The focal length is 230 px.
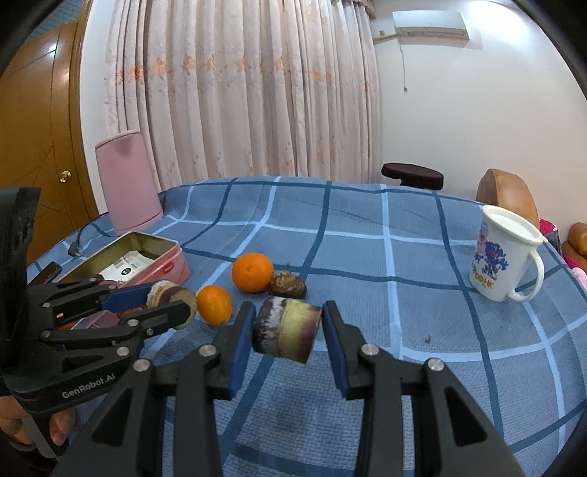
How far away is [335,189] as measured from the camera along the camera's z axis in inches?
15.51

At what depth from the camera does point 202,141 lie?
40.28 inches

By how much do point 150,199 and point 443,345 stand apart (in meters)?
0.58

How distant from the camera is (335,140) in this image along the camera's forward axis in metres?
1.74

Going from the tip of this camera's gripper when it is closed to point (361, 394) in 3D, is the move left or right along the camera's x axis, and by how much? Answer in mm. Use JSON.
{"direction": "right", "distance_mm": 25}

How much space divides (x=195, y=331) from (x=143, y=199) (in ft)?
1.23

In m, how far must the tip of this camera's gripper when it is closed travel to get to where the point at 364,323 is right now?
0.10

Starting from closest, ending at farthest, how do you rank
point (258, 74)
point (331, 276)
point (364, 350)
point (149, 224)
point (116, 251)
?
point (364, 350) < point (331, 276) < point (116, 251) < point (149, 224) < point (258, 74)

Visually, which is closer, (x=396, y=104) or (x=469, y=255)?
(x=469, y=255)

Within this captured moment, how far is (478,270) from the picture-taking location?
20.3 centimetres

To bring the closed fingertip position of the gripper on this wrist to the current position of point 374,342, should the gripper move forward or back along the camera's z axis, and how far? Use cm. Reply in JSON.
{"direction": "forward", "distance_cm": 4.1}

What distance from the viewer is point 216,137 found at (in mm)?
1100

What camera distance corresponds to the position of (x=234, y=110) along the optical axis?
1098 mm

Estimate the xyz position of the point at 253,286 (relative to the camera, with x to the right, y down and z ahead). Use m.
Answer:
(-0.035, 0.036, 0.231)

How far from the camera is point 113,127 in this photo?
26.31 inches

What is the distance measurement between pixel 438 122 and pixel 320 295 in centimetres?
250.0

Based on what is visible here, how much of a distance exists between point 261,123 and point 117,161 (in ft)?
3.58

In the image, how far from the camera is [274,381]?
6.01 inches

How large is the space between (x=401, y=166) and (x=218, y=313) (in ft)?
7.33

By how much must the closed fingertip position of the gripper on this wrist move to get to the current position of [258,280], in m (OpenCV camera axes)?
(-0.030, -0.007, 0.101)

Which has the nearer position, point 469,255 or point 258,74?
point 469,255

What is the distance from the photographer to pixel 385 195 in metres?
0.36

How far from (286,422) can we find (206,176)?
3.943ft

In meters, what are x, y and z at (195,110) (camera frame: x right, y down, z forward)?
(-0.470, -0.724, 0.921)

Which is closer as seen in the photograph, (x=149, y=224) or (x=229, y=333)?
(x=229, y=333)

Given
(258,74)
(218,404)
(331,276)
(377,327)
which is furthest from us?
(258,74)

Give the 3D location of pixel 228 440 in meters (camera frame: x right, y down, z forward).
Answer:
(-0.040, 0.129, 0.109)
